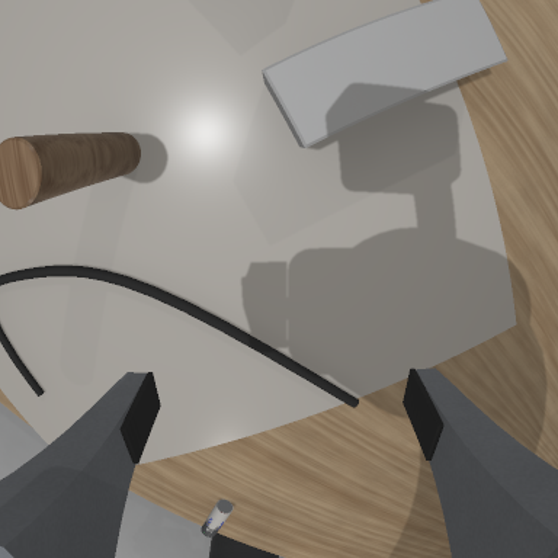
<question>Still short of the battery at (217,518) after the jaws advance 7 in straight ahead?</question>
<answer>no</answer>
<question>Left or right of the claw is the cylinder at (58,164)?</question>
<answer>left</answer>
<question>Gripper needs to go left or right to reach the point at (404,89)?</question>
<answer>right</answer>
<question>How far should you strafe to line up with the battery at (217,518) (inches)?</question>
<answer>1.9 in left</answer>
